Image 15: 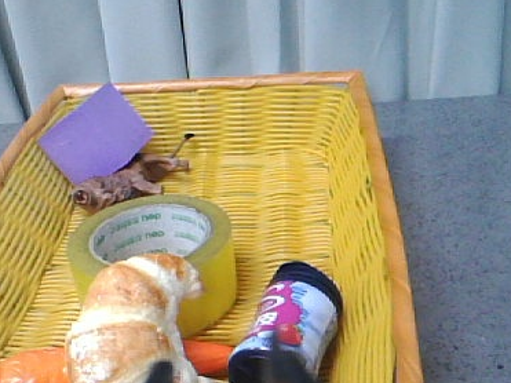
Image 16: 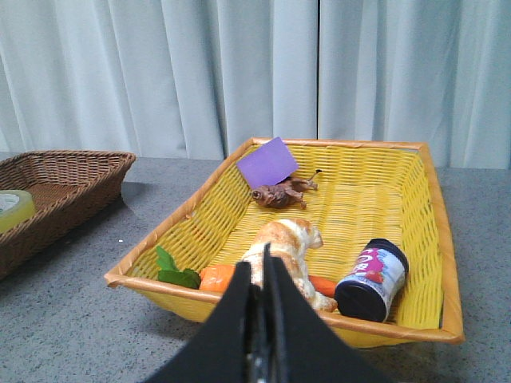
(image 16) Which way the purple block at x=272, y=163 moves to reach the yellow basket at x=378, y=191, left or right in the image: right.
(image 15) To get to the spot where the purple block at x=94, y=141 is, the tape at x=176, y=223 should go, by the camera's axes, 7.0 cm to the left, 6.7 cm up and 6.3 cm forward.
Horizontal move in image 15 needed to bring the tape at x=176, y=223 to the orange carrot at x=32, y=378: left.
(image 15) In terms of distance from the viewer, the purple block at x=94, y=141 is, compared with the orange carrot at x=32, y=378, farther.
